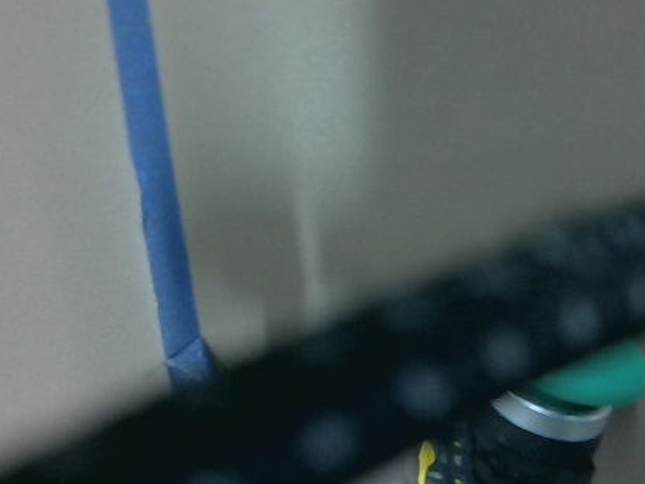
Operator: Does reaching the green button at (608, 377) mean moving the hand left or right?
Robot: Right.
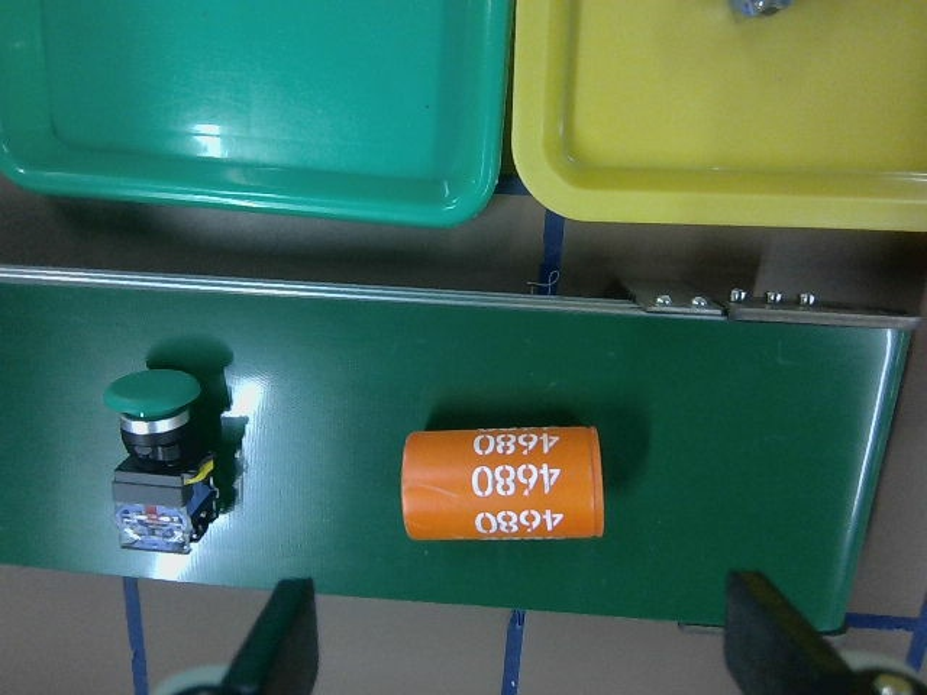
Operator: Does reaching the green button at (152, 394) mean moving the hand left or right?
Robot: Left.
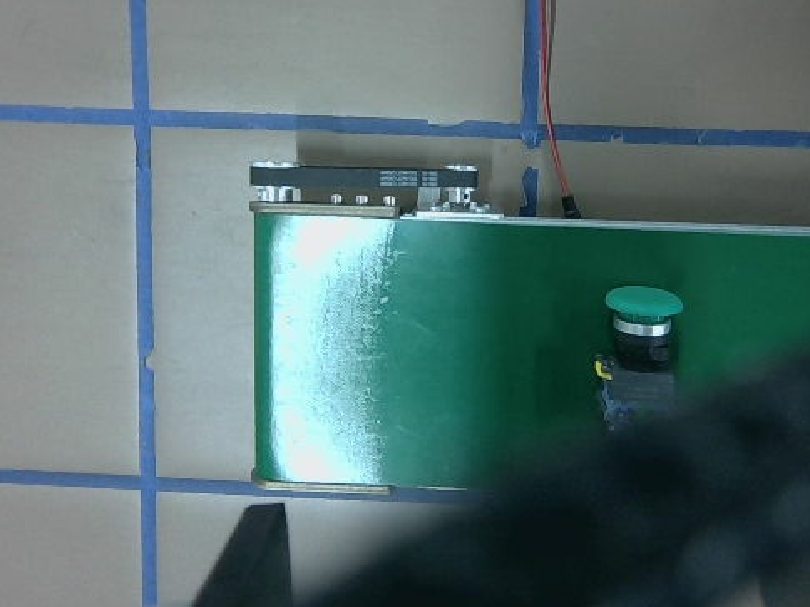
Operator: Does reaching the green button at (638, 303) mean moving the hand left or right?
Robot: Right.
